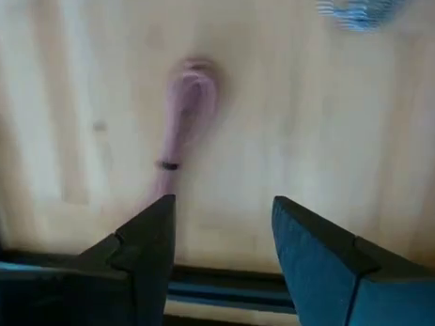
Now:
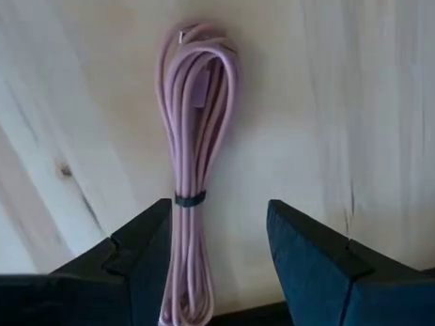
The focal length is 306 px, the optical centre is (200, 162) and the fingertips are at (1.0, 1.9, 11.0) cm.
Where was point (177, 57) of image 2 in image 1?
[179, 75]
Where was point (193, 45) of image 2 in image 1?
[191, 71]
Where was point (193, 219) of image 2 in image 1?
[167, 180]
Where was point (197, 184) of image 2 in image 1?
[175, 157]
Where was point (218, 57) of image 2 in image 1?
[202, 82]
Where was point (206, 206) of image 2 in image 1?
[179, 177]
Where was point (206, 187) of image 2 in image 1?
[181, 163]
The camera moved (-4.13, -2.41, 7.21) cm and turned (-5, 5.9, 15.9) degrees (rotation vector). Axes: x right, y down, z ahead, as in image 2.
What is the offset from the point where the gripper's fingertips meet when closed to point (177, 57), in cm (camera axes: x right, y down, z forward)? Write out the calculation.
In image 1: (179, 75)
Lens distortion: small
Without the rotation = (179, 75) rotated by (5, -5.9, -15.9) degrees = (118, 58)
Disparity in x = 118 - 177 = -59 px
Pixels from centre = 118 - 200 = -82 px
Depth = (focal length * move right - pixels from centre * move ahead) / disparity = (306 * (-4.13) - (-82) * 7.21) / (-59) = (-1263.78 - (-591.22)) / (-59) = -672.56 / (-59) = 11.4 cm
Right of the camera = (x - centre x) * depth / focal length = (177 - 200) * 11.4 / 306 = -0.9 cm
Down from the camera = (y - centre y) * depth / focal length = (57 - 162) * 11.4 / 306 = -3.9 cm
Offset = (right, down, depth) - fingertips = (-0.9, -3.9, 11.4) - (1.0, 1.9, 11.0) = (-1.9, -5.8, 0.4) cm
Between the fingers? no
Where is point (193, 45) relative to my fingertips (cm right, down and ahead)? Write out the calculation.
In image 1: (191, 71)
Lens distortion: small
Without the rotation = (191, 71) rotated by (5, -5.9, -15.9) degrees = (129, 51)
Disparity in x = 129 - 193 = -64 px
Pixels from centre = 129 - 200 = -71 px
Depth = (focal length * move right - pixels from centre * move ahead) / disparity = (306 * (-4.13) - (-71) * 7.21) / (-64) = (-1263.78 - (-511.91)) / (-64) = -751.87 / (-64) = 11.7 cm
Right of the camera = (x - centre x) * depth / focal length = (193 - 200) * 11.7 / 306 = -0.3 cm
Down from the camera = (y - centre y) * depth / focal length = (45 - 162) * 11.7 / 306 = -4.5 cm
Offset = (right, down, depth) - fingertips = (-0.3, -4.5, 11.7) - (1.0, 1.9, 11.0) = (-1.3, -6.4, 0.7) cm
Between the fingers? no
